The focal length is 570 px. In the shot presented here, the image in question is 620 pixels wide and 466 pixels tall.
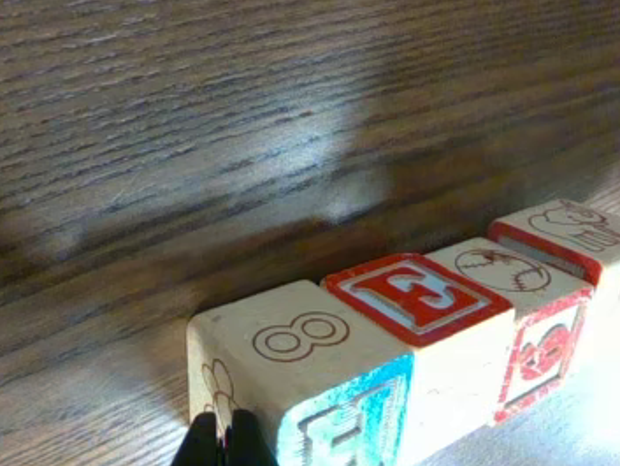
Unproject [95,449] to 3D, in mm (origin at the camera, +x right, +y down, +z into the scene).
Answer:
(-42, 42, 106)

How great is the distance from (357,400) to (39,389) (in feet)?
0.181

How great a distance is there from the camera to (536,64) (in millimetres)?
158

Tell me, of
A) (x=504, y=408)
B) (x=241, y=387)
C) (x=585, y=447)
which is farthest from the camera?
(x=585, y=447)

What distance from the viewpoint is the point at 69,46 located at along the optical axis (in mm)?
80

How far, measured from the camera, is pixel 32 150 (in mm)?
81

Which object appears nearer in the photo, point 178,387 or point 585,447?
point 178,387

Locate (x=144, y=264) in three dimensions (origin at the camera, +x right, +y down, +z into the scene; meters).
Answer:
(-0.030, 0.006, 0.100)

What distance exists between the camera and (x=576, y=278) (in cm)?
14.2

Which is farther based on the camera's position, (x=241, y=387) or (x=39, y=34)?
(x=241, y=387)

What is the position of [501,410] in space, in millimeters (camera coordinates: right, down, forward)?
(42, 40, 134)

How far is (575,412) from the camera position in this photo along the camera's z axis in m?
0.278

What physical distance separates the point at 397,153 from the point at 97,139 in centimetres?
7.1

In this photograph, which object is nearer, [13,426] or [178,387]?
[13,426]

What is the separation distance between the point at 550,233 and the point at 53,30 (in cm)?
12.7

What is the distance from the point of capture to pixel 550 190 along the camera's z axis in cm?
18.6

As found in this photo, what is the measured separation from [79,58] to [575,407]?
26.8 cm

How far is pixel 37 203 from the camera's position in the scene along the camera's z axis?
0.275 feet

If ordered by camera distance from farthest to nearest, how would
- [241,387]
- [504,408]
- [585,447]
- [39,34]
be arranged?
[585,447]
[504,408]
[241,387]
[39,34]

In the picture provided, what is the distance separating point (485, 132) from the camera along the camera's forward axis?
15.4cm

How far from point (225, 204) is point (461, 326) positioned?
0.050 metres

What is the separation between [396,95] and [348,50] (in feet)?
0.058

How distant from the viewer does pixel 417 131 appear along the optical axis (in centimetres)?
13.6
